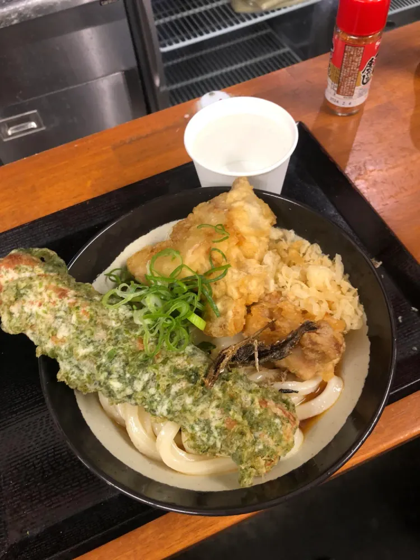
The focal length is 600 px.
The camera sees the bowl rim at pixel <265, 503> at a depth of 12.6 in.
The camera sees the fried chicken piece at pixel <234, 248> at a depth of 15.2 in.
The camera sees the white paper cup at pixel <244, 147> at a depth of 17.2 in.
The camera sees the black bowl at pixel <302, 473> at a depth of 13.1 in.
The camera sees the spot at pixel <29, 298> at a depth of 14.3 in.
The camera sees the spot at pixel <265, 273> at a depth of 15.1 in.
